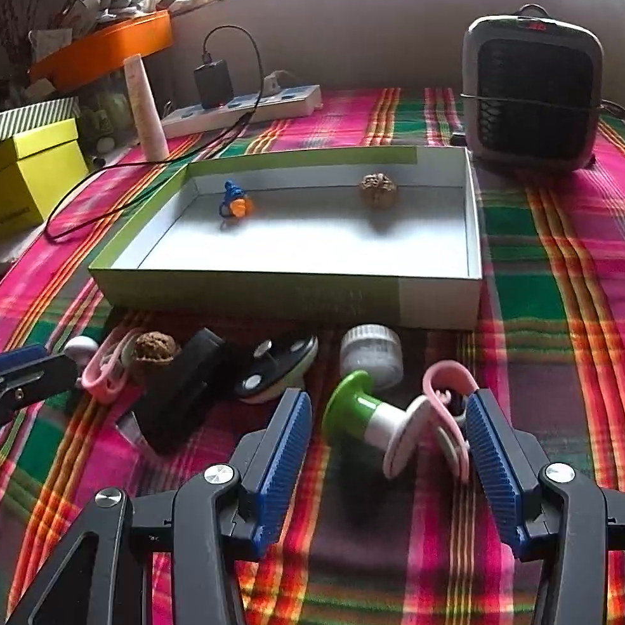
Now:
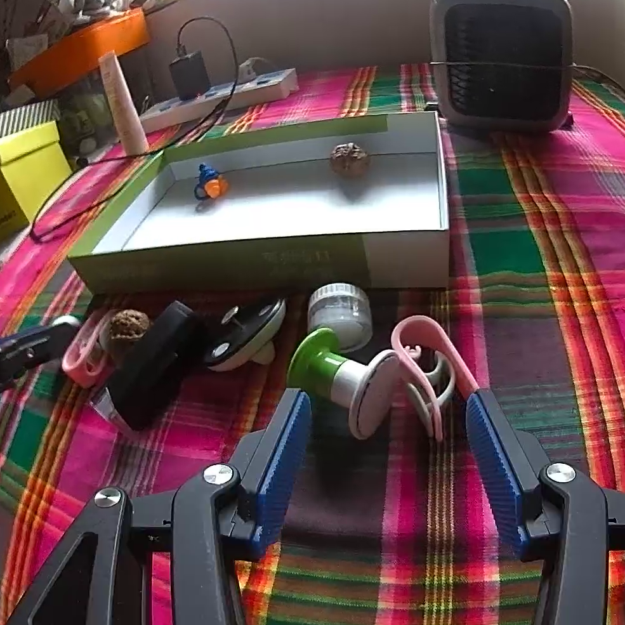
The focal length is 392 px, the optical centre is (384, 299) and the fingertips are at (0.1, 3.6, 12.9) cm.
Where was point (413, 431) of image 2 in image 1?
[437, 469]
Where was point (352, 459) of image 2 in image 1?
[380, 495]
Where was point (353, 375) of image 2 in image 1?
[388, 419]
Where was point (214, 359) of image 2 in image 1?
[246, 392]
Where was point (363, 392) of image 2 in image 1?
[400, 438]
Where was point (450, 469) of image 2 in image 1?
[473, 508]
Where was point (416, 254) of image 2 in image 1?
[448, 299]
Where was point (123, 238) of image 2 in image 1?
[144, 251]
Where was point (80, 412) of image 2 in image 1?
[99, 429]
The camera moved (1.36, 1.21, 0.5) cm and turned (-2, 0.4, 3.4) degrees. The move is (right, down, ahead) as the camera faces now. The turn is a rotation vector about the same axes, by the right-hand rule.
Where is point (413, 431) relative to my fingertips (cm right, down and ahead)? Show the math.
In image 1: (437, 469)
Lens distortion: too large to triangulate
Estimated depth ≈ 14.2 cm
Right of the camera ≈ 1.1 cm
Down from the camera ≈ 5.0 cm
Offset = (right, down, depth) − fingertips = (1.1, 5.0, 14.2) − (0.1, 3.6, 12.9) = (1.0, 1.4, 1.3) cm
Would the fingertips close on that exact spot? maybe
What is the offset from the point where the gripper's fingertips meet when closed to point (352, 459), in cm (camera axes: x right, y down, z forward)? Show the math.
In image 1: (380, 495)
Lens distortion: too large to triangulate
Estimated depth ≈ 13.7 cm
Right of the camera ≈ -1.2 cm
Down from the camera ≈ 5.9 cm
Offset = (right, down, depth) − fingertips = (-1.2, 5.9, 13.7) − (0.1, 3.6, 12.9) = (-1.3, 2.3, 0.8) cm
Would the fingertips close on that exact spot? no
